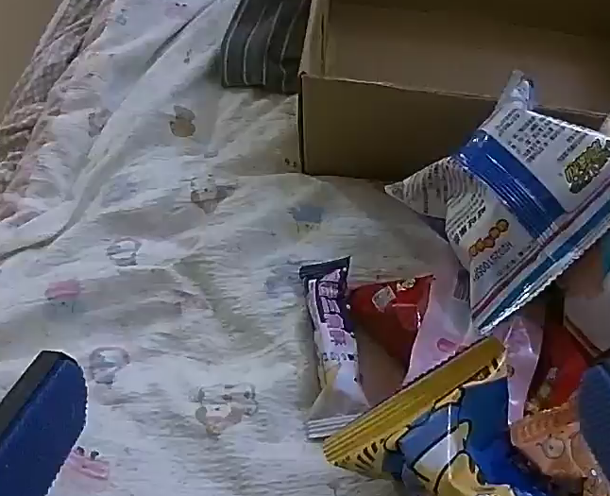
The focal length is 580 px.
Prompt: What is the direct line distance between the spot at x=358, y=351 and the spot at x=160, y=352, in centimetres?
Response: About 9.9 centimetres

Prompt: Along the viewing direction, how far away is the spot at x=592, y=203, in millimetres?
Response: About 221 millimetres

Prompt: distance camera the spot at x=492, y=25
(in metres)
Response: About 0.447 metres

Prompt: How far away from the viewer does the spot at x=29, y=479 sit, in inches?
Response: About 3.4 inches

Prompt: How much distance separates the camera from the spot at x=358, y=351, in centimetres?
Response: About 27.2 centimetres

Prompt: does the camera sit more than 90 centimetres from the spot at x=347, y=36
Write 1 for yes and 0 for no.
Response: 0

